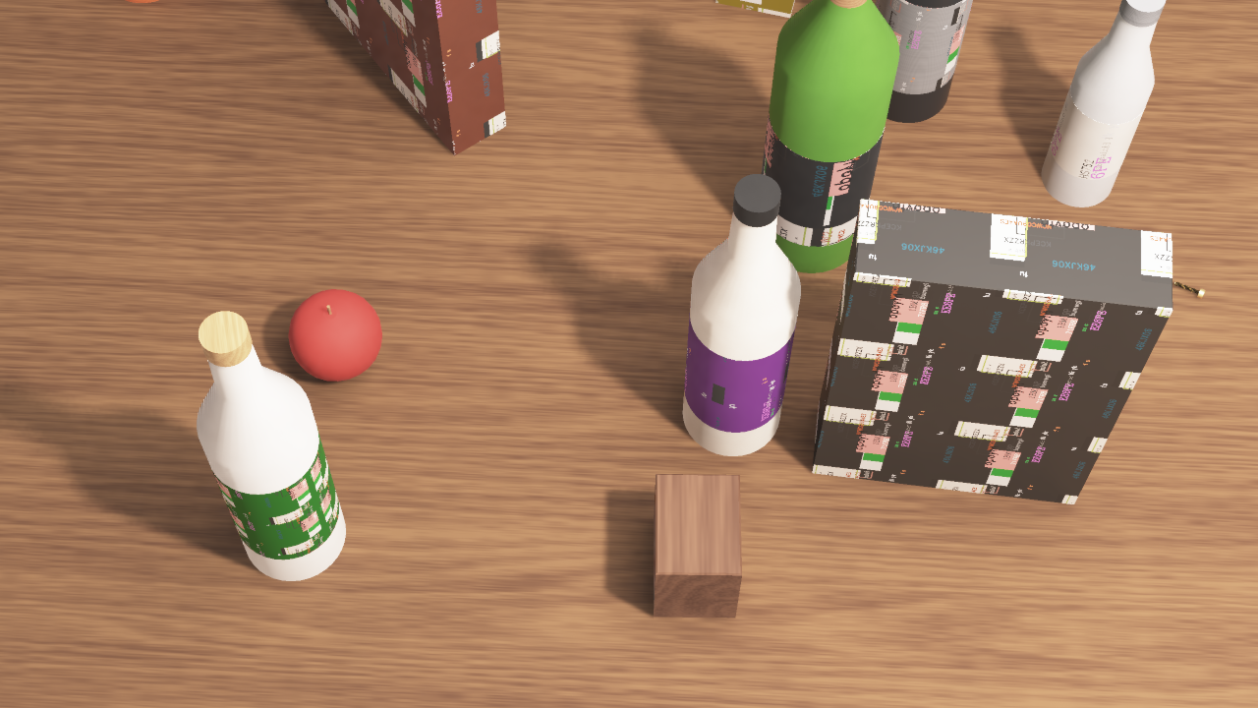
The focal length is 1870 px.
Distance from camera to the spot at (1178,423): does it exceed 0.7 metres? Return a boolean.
True
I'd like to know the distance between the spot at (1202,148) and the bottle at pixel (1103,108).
Close to 0.19 metres.
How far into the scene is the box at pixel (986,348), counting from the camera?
The depth is 1.24 metres.
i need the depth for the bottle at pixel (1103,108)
Roughly 1.44 metres from the viewpoint.
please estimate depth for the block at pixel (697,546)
Close to 1.31 metres.
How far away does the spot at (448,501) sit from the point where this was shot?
1.42 metres from the camera.
